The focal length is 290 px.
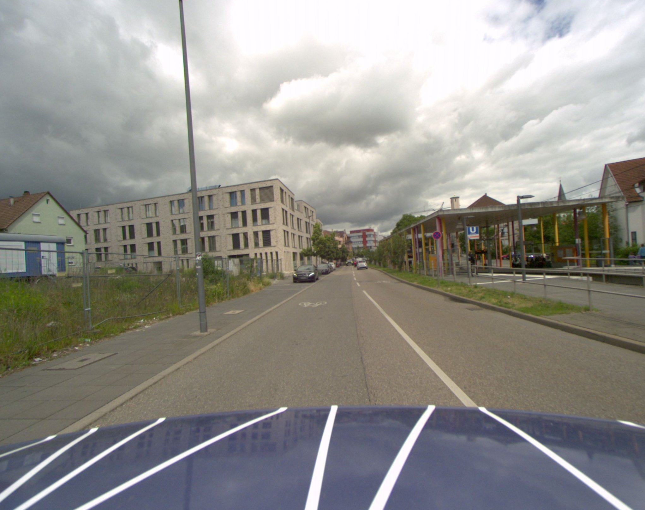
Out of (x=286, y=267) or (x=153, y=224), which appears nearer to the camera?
(x=286, y=267)

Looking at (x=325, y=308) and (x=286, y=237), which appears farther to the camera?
(x=286, y=237)

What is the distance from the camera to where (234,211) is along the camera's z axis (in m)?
46.1

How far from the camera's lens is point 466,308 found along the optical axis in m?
9.62

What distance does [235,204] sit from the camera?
46186 millimetres

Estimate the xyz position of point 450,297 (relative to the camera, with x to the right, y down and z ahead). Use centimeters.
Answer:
(514, 172, 1127)

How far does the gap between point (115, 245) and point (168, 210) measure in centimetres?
1249

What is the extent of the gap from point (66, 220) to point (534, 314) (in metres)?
48.6

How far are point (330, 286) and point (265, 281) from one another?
5.93 metres

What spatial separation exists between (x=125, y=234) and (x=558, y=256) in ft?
207

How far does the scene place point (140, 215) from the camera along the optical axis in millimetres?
51516

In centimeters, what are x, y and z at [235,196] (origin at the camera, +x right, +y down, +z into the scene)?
(-1360, -914, 4622)

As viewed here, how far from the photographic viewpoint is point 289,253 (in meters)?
47.1

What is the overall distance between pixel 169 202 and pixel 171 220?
10.2 ft

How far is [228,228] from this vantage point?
46346 millimetres

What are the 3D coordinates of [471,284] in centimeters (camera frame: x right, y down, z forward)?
(810, 161, 1518)

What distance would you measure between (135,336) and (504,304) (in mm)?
10590

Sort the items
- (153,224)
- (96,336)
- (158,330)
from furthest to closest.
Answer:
(153,224) > (158,330) > (96,336)

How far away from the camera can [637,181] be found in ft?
114

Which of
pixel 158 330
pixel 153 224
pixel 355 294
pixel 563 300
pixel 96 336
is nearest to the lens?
pixel 96 336

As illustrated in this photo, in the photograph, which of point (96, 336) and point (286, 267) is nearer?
point (96, 336)

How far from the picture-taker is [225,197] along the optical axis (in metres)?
46.6

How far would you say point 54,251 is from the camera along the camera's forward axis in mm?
18062
